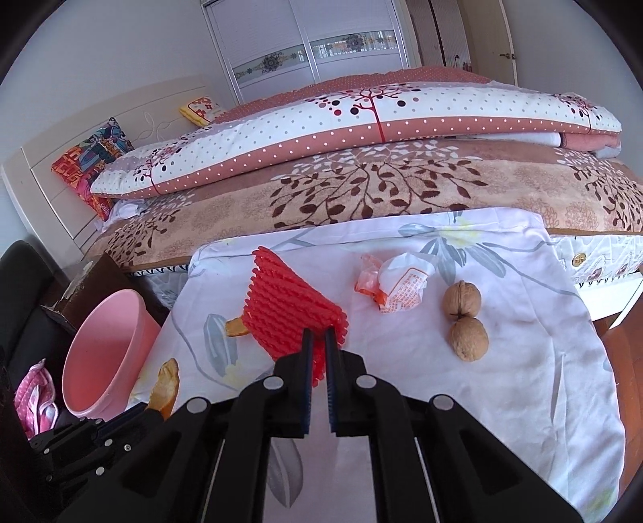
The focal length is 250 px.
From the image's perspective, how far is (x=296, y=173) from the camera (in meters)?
0.45

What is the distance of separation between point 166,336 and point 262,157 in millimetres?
415

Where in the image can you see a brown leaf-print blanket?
(361, 193)

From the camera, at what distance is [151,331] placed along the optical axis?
26.1 centimetres

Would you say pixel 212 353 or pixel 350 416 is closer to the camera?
pixel 350 416

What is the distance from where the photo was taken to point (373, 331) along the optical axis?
207 mm

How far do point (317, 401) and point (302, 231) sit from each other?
0.699 ft

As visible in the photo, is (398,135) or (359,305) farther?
(398,135)

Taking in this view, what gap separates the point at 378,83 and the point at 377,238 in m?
1.22

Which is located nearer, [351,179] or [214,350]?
[214,350]

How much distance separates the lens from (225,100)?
5.884 ft

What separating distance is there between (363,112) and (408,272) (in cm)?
38.2

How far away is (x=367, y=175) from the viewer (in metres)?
0.38

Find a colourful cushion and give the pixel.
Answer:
[94, 151]

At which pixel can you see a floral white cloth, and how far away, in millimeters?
(502,361), 149 millimeters

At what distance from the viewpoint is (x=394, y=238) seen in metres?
0.27

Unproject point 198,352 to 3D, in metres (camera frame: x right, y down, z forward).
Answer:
(-0.131, 0.086, 0.237)

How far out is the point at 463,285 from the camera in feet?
0.60

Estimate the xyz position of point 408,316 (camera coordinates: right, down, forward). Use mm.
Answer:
(79, 38, 207)

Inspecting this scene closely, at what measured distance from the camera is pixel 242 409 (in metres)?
0.06
